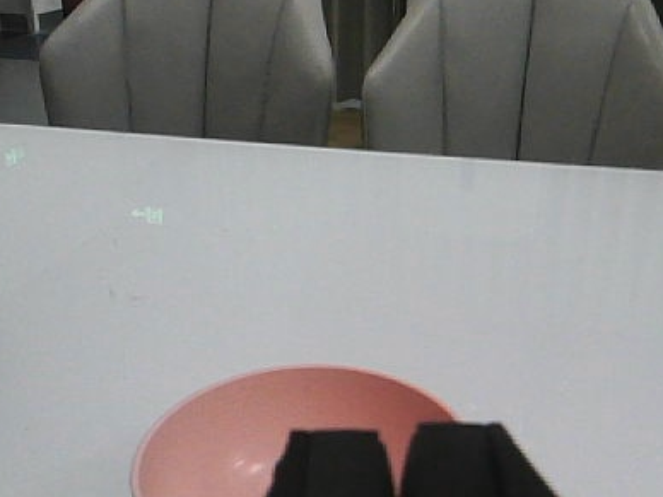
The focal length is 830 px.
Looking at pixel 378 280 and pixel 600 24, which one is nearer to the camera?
pixel 378 280

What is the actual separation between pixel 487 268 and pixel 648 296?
0.120 metres

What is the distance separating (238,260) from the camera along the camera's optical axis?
2.160 ft

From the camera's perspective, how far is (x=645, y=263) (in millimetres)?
647

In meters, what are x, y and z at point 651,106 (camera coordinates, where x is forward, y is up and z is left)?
(1.081, 0.187, -0.421)

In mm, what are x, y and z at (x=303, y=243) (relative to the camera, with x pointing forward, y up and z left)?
(691, 4, 23)

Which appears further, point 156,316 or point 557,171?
point 557,171

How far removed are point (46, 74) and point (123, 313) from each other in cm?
80.5

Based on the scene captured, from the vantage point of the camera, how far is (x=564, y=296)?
1.949 ft

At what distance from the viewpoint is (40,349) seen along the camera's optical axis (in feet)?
1.745

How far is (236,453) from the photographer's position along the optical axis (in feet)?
1.277

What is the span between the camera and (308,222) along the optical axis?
2.415 ft

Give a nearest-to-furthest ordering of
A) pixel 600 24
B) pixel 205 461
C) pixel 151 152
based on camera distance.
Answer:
pixel 205 461 < pixel 151 152 < pixel 600 24

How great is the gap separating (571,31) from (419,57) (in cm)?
21.6

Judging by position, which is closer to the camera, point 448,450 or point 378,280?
point 448,450

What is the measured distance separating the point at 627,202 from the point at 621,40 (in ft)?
1.439

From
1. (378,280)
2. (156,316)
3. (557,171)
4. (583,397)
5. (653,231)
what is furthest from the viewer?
(557,171)

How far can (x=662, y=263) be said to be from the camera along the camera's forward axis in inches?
25.48

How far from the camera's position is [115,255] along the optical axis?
67.1 cm

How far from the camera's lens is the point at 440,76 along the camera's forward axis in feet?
3.938

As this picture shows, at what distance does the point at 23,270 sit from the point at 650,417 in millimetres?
454

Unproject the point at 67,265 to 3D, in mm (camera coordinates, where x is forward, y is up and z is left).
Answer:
(654, -13, 200)

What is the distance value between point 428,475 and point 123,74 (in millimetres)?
1292
